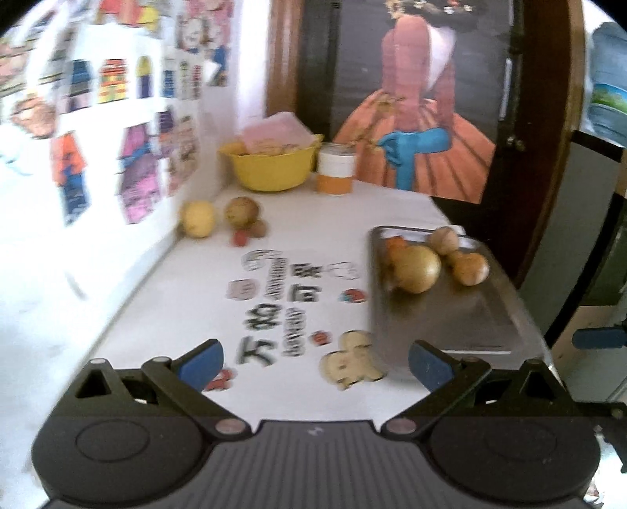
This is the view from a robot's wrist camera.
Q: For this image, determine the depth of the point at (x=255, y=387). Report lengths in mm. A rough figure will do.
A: Approx. 220 millimetres.
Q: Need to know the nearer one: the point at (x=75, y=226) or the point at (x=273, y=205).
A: The point at (x=75, y=226).
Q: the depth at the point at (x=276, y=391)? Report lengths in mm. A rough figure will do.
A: Approx. 219 millimetres.
